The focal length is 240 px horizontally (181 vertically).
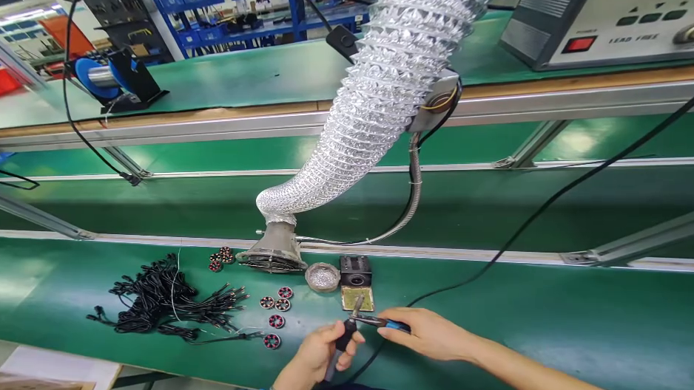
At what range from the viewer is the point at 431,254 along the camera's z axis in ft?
2.203

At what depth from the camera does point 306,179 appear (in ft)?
1.156

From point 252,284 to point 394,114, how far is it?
1.988ft

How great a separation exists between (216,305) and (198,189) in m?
0.832

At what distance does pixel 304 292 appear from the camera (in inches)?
22.56

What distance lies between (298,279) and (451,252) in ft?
1.362

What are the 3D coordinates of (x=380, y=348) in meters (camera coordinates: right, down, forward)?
(0.074, 0.449, 0.515)

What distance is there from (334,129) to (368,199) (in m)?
0.638

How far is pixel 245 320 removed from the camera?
1.638ft

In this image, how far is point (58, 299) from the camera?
0.475 meters

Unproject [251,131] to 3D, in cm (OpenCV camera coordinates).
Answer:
(-18.2, -16.2, 43.6)

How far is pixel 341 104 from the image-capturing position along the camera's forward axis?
25.3 centimetres

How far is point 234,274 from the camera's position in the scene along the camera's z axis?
59.4 centimetres

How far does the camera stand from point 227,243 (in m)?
0.694

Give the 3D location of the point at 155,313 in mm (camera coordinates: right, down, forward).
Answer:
(-471, 395, 462)

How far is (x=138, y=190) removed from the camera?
0.926 meters

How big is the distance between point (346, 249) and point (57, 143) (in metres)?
0.753

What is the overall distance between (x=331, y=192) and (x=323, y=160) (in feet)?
0.264
